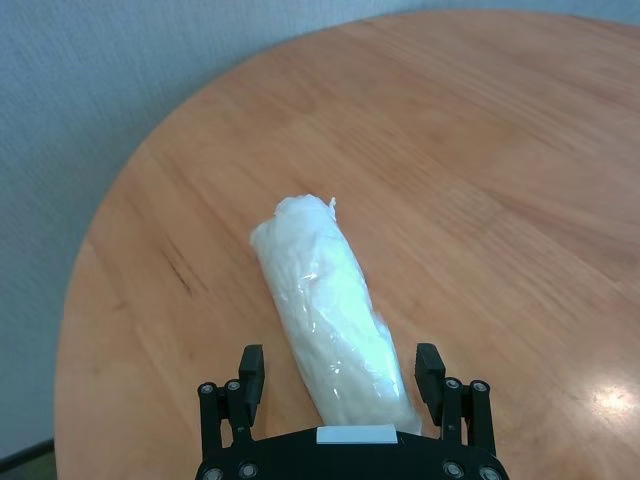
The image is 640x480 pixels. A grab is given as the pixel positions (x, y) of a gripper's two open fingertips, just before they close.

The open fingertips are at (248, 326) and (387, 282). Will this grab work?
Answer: Yes

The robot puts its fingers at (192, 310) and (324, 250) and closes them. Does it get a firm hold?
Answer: No

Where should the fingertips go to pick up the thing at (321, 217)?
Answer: [[261, 338], [384, 292]]

